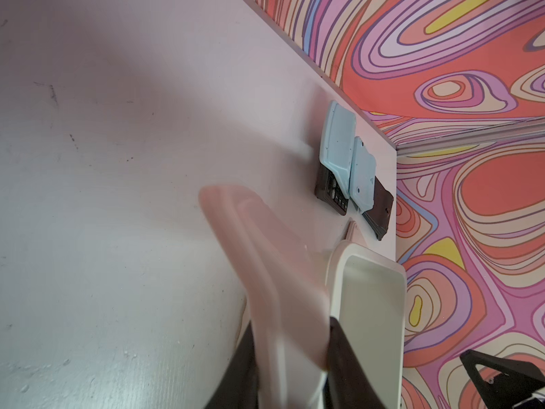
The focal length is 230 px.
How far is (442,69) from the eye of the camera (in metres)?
0.444

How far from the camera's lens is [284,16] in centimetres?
37.2

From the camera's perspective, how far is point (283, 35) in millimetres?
387

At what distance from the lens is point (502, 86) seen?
0.468 meters

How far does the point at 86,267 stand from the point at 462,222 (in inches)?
33.73

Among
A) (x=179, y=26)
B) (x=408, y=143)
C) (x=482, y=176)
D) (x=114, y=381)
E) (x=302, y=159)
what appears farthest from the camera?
(x=408, y=143)

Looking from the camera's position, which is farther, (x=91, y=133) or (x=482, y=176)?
(x=482, y=176)

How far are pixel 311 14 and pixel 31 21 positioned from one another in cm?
34.4

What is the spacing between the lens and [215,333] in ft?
0.903

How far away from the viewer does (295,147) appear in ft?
1.255

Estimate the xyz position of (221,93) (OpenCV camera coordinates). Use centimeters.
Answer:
(-6.1, -12.8, 28.8)

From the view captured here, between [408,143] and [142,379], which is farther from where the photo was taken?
[408,143]

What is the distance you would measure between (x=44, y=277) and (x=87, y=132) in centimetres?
10.8

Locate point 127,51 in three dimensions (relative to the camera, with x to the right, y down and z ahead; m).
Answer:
(-0.132, -0.132, 0.222)

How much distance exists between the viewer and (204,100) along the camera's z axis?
10.75 inches

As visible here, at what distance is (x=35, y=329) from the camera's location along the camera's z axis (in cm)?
18.3

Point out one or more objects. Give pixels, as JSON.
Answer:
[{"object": "held calculator", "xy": [247, 248]}, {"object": "box", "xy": [372, 312]}]

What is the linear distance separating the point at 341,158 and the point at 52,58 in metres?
0.330
